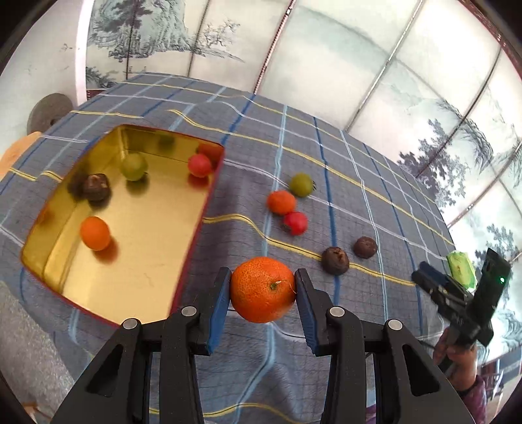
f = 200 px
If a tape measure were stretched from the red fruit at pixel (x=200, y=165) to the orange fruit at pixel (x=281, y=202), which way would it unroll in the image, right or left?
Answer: right
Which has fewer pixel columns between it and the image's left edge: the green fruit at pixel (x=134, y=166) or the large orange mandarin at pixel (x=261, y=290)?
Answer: the green fruit
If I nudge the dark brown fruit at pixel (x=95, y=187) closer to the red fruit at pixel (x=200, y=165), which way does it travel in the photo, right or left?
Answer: right
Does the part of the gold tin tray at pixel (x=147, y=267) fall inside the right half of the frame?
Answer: no
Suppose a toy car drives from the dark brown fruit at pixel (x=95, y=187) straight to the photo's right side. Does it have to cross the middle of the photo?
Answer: yes
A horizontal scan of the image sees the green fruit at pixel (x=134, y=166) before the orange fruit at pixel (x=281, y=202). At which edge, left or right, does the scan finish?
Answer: right
